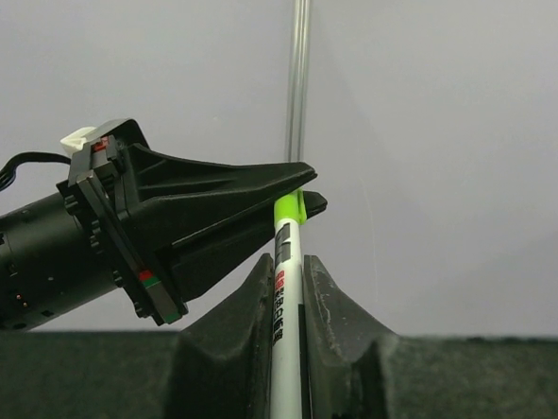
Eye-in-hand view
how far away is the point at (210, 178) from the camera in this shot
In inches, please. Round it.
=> 8 in
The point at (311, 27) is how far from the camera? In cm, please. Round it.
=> 91 cm
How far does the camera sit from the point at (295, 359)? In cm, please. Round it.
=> 10 cm
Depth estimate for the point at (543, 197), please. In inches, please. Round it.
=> 24 in
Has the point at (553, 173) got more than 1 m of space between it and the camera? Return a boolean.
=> false
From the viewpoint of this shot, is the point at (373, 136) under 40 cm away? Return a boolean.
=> false
